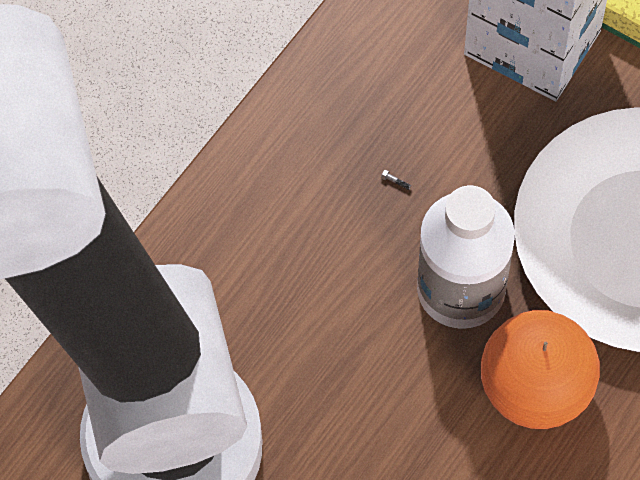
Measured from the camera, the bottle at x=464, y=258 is 1.34 metres away.
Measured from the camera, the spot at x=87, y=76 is 2.28 metres away.
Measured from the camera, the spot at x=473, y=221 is 1.32 metres away.
